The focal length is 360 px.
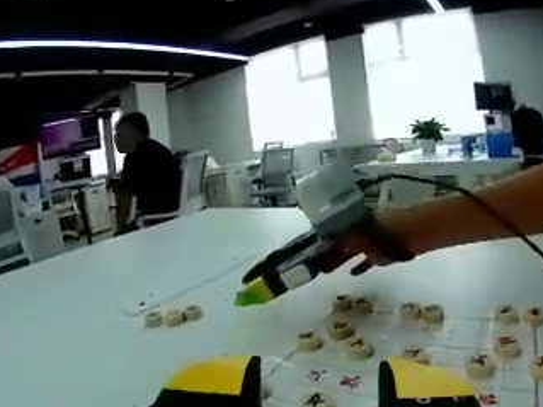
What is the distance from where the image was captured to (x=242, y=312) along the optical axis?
1.572ft

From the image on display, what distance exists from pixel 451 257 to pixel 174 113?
7.113 meters

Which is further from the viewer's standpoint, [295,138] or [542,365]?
[295,138]

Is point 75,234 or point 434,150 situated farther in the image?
point 75,234

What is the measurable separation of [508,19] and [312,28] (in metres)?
2.857

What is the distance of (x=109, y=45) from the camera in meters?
3.872

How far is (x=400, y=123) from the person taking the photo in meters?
4.532

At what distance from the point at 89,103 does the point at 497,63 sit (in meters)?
7.067

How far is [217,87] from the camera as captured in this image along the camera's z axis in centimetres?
632.9

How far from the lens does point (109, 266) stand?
2.516 ft

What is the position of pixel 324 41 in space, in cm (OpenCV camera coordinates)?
(75.5, -243.6, 499.8)

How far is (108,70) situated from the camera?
5.261 m

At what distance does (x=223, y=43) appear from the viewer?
5.253 metres

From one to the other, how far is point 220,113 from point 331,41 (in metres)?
2.416

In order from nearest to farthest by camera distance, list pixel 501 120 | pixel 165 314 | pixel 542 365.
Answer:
pixel 542 365, pixel 165 314, pixel 501 120

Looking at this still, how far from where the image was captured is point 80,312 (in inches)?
20.51

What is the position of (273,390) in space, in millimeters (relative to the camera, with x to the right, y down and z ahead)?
(-2, 171, 299)

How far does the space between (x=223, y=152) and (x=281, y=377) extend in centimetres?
623.7

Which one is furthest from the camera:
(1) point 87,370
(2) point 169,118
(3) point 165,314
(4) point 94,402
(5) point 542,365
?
(2) point 169,118

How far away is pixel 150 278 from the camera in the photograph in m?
0.665

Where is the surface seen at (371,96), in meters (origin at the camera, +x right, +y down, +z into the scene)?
(1.376, -1.492, 4.705)

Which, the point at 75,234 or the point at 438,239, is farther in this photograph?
the point at 75,234

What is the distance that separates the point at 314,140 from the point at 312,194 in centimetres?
510.8
